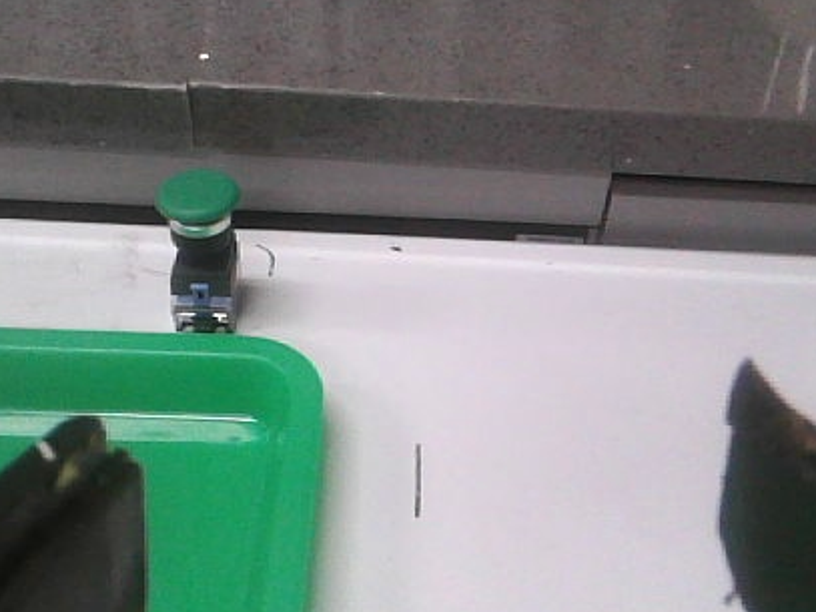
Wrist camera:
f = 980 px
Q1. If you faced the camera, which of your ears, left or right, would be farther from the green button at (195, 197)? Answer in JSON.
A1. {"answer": "left"}

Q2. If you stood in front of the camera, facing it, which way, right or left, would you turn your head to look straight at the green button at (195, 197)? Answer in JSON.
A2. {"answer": "right"}

